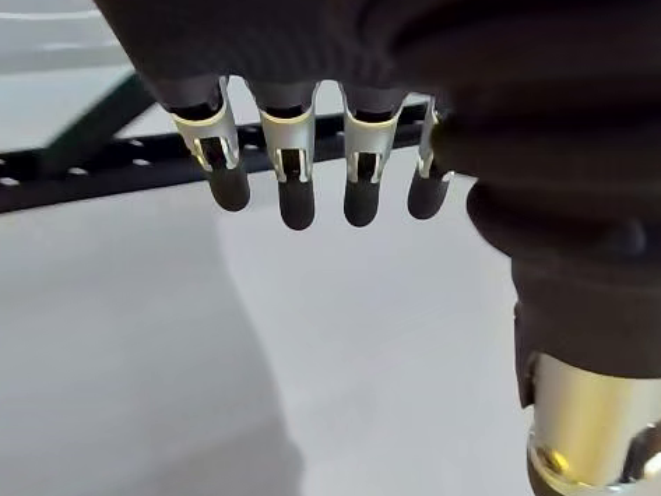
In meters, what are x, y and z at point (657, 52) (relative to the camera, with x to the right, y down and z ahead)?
(0.047, -0.028, 0.058)

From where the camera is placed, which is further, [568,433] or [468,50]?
[568,433]

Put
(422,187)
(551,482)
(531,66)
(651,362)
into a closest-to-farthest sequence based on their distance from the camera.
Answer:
(531,66) → (651,362) → (551,482) → (422,187)

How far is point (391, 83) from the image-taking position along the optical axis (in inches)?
3.00

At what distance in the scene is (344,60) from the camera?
0.079 metres

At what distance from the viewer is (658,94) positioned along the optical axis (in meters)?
0.063

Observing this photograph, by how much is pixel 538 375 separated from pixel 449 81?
0.264 ft

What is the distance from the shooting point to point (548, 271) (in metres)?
0.068

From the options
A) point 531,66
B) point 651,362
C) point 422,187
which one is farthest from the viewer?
point 422,187

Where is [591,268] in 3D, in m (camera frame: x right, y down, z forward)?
(0.041, 0.003, 0.061)

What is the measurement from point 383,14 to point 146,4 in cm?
4.1

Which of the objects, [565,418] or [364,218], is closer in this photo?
[565,418]

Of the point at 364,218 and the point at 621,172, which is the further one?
the point at 364,218

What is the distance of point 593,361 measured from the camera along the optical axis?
9.2cm

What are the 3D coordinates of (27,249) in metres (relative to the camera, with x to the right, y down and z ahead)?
(-0.183, 0.002, 0.281)

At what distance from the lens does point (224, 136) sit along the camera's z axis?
0.153 m

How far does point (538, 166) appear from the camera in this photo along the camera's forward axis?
0.058 metres

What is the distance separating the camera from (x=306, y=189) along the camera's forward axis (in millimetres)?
192

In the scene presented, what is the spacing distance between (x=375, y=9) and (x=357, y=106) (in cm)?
8.0

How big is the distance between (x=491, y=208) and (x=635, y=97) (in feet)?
0.092

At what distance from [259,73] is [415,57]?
34mm

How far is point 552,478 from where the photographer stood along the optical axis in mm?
116

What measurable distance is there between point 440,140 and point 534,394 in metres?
0.085
